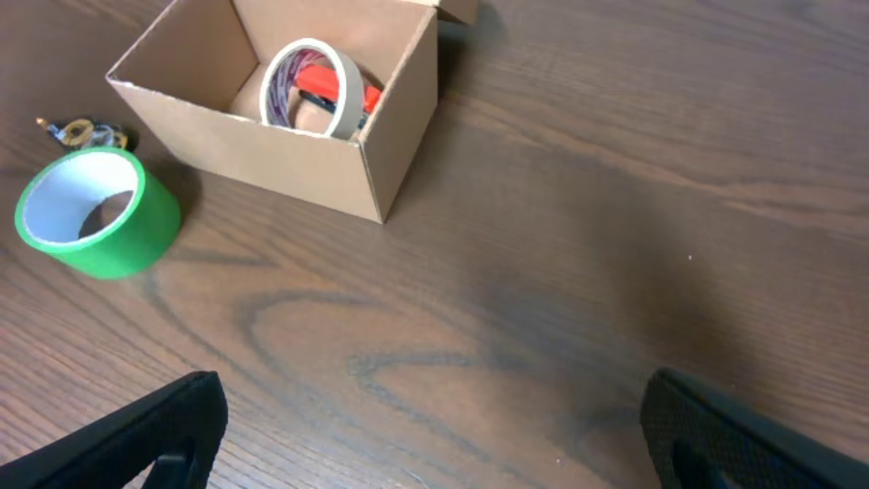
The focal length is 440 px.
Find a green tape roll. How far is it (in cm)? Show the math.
Location: (98, 171)
Edge pixels: (72, 267), (130, 153)
Span in the image = √((130 - 72)² + (267 - 153)²) = 128 px
Actual span ≈ 9.0 cm
Depth = focal length × actual span / span in the image = 440 × 9.0 / 128 = 30.9 cm
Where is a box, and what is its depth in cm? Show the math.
Location: (188, 74)
Edge pixels: (149, 28), (432, 113)
Span in the image = √((432 - 149)² + (113 - 28)²) = 295 px
Actual span ≈ 21.8 cm
Depth = focal length × actual span / span in the image = 440 × 21.8 / 295 = 32.5 cm
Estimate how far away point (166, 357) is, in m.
0.308
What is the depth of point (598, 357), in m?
0.298
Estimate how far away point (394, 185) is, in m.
0.352
